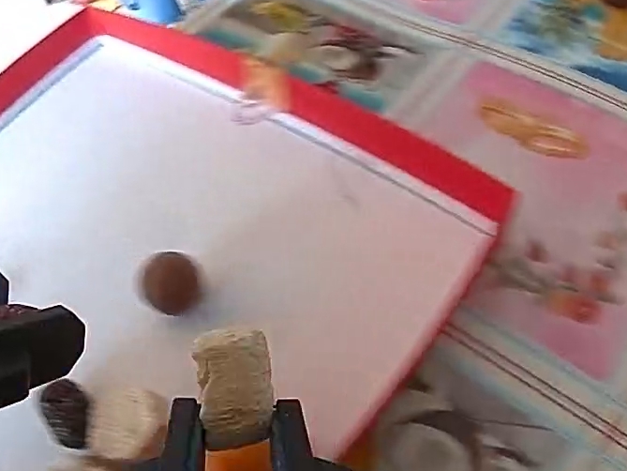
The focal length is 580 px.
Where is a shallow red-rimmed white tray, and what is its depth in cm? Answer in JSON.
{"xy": [327, 226], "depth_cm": 22.2}
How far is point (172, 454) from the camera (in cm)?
9.6
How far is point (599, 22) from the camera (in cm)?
25.7
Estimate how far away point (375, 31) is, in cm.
29.0
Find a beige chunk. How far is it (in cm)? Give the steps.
Position in the image: (233, 370)
Endpoints: (227, 329), (243, 445)
Size in pixels = sqrt((243 - 227)^2 + (445 - 329)^2) = 117 px
Real size: about 2.4 cm
Distance from the camera = focal length * real size / size in pixels = 580 * 2.4 / 117 = 11.9 cm
